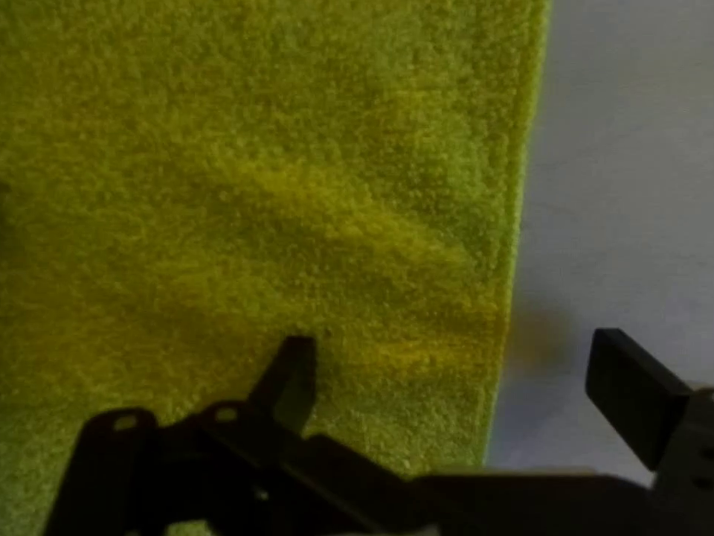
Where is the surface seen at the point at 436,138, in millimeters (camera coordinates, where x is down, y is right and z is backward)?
(-33, 20, -141)

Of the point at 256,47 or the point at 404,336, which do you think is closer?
the point at 256,47

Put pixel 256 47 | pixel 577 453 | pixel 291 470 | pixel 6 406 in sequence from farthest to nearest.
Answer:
pixel 577 453
pixel 6 406
pixel 256 47
pixel 291 470

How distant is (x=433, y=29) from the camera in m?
0.132

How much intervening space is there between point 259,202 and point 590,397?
0.366ft

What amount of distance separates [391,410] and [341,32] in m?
0.106

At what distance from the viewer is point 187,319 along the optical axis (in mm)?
147

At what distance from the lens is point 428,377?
163 millimetres

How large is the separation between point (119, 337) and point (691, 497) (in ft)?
0.433

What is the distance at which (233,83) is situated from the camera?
13.0cm

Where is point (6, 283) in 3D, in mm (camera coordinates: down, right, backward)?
(4, -90, -138)

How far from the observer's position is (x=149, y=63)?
12.6cm

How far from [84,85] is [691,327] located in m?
0.184

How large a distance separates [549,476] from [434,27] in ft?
0.335

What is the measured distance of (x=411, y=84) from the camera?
13.5cm

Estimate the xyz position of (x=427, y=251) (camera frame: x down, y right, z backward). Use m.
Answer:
(-0.004, 0.019, -0.150)

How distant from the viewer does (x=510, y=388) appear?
0.559 feet

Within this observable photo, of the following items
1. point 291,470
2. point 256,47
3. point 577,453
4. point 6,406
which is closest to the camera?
point 291,470

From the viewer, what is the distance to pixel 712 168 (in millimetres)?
155

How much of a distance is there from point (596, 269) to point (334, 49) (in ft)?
0.317

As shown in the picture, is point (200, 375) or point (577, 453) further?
point (577, 453)

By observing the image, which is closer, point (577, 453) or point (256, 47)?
point (256, 47)

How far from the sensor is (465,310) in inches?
6.20
